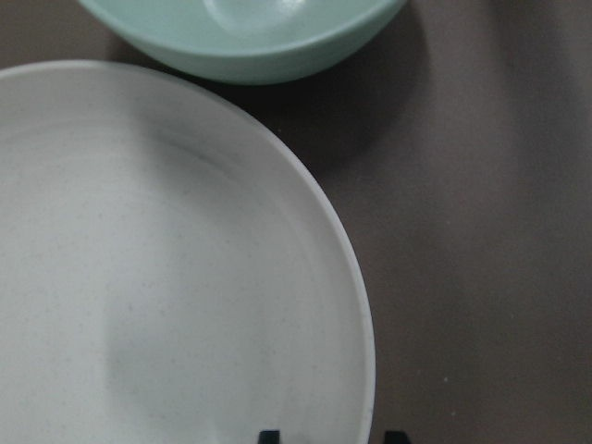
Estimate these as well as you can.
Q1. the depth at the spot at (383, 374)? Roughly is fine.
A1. Around 16 centimetres.

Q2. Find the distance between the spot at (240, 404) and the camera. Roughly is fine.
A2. I'd estimate 16 centimetres.

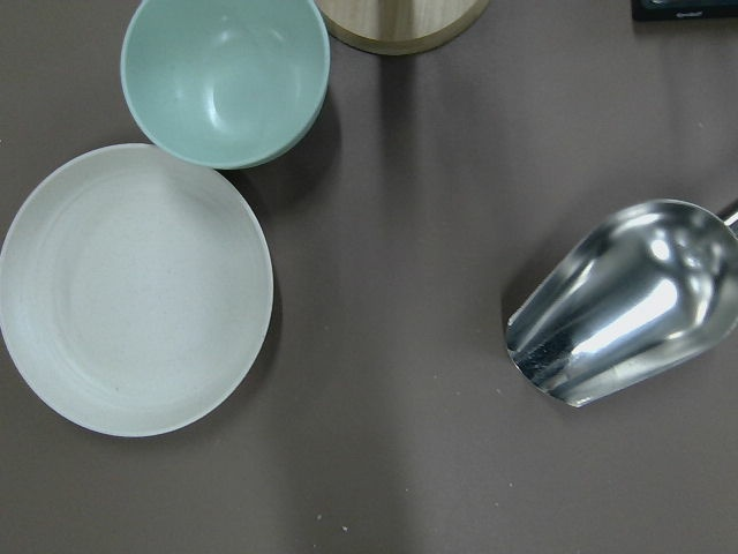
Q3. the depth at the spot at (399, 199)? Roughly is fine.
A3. Around 37 centimetres.

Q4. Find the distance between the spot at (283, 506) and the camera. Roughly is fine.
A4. I'd estimate 37 centimetres.

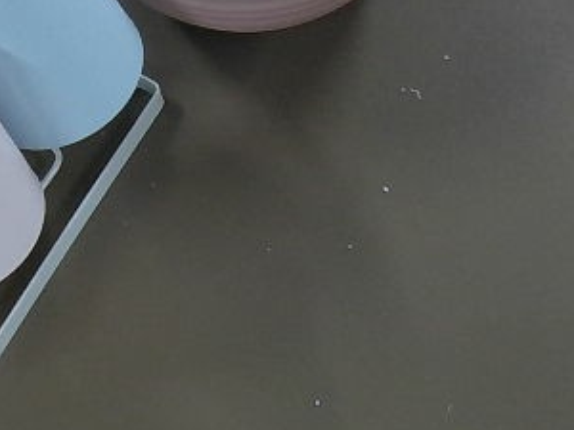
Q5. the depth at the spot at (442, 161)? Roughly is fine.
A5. Around 45 centimetres.

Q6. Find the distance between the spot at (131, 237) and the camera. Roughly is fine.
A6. I'd estimate 43 centimetres.

